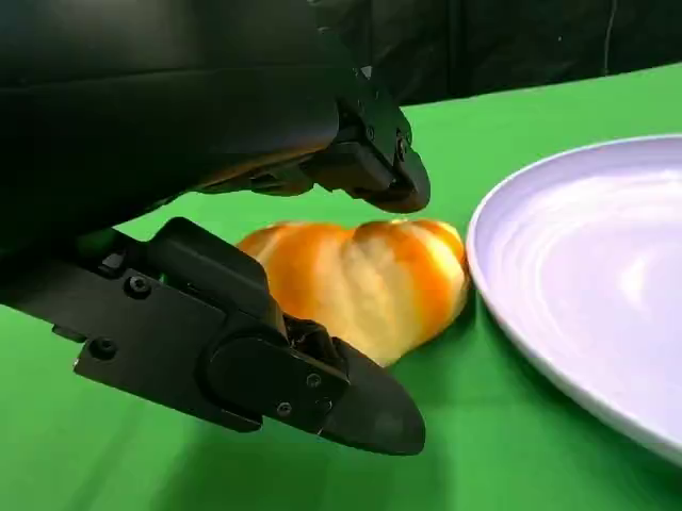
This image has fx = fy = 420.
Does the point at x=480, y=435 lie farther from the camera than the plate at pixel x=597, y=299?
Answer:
No
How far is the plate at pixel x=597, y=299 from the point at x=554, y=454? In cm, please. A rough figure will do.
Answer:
7 cm
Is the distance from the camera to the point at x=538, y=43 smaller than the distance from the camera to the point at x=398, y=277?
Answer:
No
